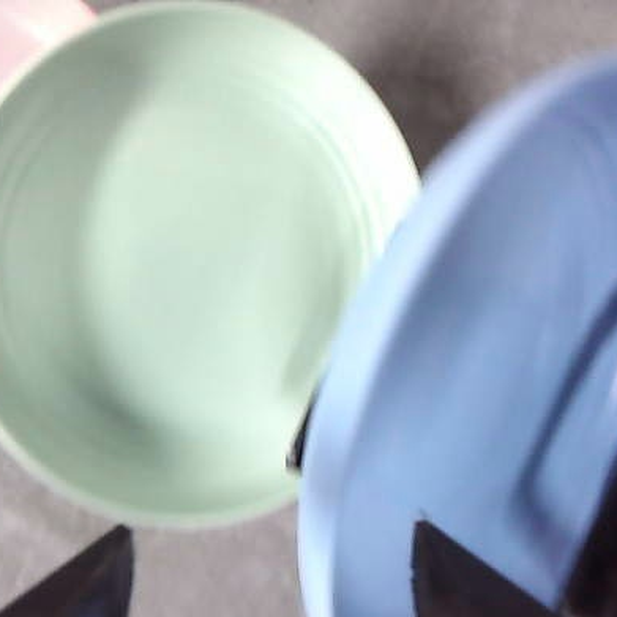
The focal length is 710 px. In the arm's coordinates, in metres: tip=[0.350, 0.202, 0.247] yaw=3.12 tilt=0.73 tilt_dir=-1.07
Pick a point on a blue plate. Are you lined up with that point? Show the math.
Blue plate: pixel (505, 340)
Where the gripper would land if lowered vertically: (326, 549)
Error right in the image ≈ 0.032 m
Error up in the image ≈ 0.065 m
Image right, in the arm's axes = (cos(yaw), sin(yaw)) = (cos(3.12), sin(3.12)) = (-1.000, 0.022)
Image up, in the arm's axes = (-sin(yaw), cos(yaw)) = (-0.022, -1.000)
Move = error right × image right + error up × image up = 0.032 × (-1.000, 0.022) + 0.065 × (-0.022, -1.000) = (-0.033, -0.064) m
Goal = tip + move = (0.350, 0.202) + (-0.033, -0.064) = (0.317, 0.138) m
Length of the move = √((-0.033)² + (-0.064)²) = 0.072 m
Lined up (within 0.02 m)? 0.072 ≥ 0.02, so no
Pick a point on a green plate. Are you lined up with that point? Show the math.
Green plate: pixel (180, 193)
Where the gripper would land if lowered vertically: (326, 549)
Error right in the image ≈ -0.089 m
Error up in the image ≈ 0.140 m
Image right, in the arm's axes = (cos(yaw), sin(yaw)) = (cos(3.12), sin(3.12)) = (-1.000, 0.022)
Image up, in the arm's axes = (-sin(yaw), cos(yaw)) = (-0.022, -1.000)
Move = error right × image right + error up × image up = -0.089 × (-1.000, 0.022) + 0.140 × (-0.022, -1.000) = (0.086, -0.142) m
Goal = tip + move = (0.350, 0.202) + (0.086, -0.142) = (0.436, 0.060) m
Length of the move = √(0.086² + (-0.142)²) = 0.166 m
Lined up (within 0.02 m)? 0.166 ≥ 0.02, so no
